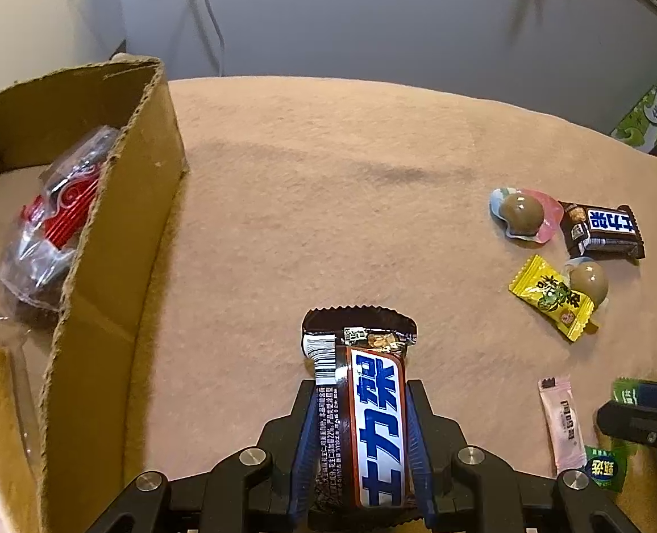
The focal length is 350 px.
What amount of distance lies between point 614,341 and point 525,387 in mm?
80

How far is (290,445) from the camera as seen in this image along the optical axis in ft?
0.27

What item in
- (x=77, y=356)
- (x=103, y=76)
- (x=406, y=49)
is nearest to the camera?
(x=77, y=356)

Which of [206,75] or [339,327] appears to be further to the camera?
[206,75]

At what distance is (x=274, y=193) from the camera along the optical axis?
0.16 meters

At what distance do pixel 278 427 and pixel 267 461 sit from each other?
0.02m

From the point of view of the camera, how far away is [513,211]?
0.17m

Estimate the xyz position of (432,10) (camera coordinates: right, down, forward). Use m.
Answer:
(0.164, -0.455, 0.471)

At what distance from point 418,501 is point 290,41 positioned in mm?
659

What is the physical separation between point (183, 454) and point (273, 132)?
16.2cm

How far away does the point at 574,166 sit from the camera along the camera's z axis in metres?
0.21

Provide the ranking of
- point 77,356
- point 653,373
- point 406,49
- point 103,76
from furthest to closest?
point 406,49 > point 653,373 > point 103,76 > point 77,356

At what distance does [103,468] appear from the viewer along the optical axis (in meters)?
0.08

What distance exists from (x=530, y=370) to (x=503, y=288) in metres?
0.04

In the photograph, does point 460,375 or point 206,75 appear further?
point 206,75

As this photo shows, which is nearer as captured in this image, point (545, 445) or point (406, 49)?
point (545, 445)

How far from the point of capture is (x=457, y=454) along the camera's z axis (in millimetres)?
72

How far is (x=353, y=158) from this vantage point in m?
0.18

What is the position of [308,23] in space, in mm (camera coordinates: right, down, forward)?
(-46, -423, 500)

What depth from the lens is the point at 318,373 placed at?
110mm

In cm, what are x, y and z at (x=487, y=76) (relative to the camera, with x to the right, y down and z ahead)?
(31.3, -40.4, 59.3)

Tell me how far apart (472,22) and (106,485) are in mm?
734

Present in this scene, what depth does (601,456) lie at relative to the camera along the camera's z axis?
11.7 centimetres
